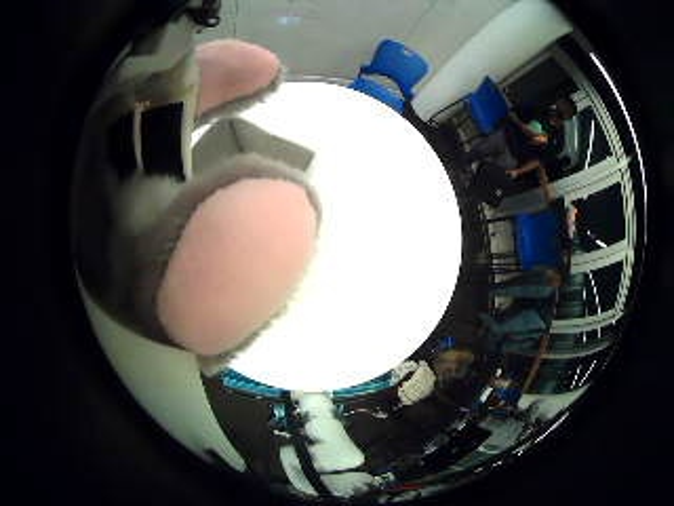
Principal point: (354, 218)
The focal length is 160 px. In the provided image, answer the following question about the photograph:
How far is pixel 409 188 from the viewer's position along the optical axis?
0.544 m

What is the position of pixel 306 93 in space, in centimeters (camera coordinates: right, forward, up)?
(-19.5, 48.4, 46.0)

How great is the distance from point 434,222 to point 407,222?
13.3 centimetres

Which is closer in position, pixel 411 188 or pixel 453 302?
pixel 411 188

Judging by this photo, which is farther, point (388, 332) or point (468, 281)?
point (468, 281)

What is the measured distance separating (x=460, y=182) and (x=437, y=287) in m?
1.985

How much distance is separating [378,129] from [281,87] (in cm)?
41.4

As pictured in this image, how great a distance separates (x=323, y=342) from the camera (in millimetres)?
337

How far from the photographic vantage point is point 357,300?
0.396 metres

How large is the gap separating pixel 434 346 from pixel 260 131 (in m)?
1.715

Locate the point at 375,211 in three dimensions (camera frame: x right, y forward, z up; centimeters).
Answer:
(5.4, 47.5, 1.2)

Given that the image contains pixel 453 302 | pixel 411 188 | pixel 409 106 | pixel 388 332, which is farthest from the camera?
pixel 409 106

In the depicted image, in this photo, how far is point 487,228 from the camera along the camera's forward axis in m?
1.712

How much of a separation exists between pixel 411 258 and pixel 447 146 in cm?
227.5

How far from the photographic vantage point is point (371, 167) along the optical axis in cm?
50.6

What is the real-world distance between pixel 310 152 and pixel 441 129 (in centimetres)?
263.0

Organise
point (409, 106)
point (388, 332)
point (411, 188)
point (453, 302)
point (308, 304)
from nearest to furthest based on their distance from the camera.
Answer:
1. point (308, 304)
2. point (388, 332)
3. point (411, 188)
4. point (453, 302)
5. point (409, 106)

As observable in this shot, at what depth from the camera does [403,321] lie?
1.402 feet

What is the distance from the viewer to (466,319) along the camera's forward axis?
1472 mm

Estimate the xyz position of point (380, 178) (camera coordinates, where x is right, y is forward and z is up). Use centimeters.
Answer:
(7.2, 50.9, 12.4)

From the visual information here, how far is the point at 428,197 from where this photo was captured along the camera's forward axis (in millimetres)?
571

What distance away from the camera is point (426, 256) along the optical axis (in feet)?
1.670

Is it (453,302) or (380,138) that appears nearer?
(380,138)
